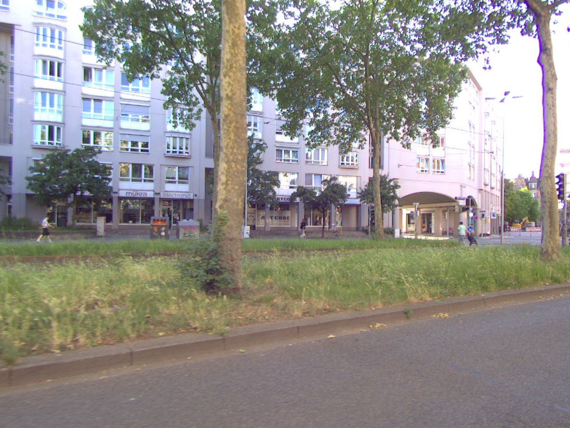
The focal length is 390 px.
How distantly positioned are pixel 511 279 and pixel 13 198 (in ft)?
120

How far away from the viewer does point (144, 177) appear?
118 ft

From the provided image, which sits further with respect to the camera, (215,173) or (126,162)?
(126,162)

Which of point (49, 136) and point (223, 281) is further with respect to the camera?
point (49, 136)

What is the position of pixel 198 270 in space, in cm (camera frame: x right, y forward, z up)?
(-133, 591, -84)

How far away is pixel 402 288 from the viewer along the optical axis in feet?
22.9

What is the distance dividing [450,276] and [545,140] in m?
6.68

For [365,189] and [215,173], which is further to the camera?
[365,189]

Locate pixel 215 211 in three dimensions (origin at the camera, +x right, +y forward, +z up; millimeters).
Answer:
(-1113, 6165, 40)

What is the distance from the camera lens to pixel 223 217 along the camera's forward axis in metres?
6.12

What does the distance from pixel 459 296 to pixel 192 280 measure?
15.5 ft

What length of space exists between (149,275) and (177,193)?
30.5 metres

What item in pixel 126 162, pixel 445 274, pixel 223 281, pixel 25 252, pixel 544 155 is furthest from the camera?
pixel 126 162

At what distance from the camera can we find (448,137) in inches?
1920

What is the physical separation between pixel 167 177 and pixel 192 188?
2546 millimetres

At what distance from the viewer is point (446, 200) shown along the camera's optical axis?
167ft

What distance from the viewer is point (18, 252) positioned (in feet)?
41.3

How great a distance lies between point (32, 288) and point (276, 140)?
35548mm

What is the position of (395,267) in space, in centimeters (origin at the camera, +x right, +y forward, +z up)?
(240, 845, -112)

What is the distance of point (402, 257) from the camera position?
980cm

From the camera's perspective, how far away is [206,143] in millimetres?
39786

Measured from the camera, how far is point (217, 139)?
6394 millimetres

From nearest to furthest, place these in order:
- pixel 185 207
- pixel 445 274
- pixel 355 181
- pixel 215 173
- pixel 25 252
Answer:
pixel 215 173 → pixel 445 274 → pixel 25 252 → pixel 185 207 → pixel 355 181
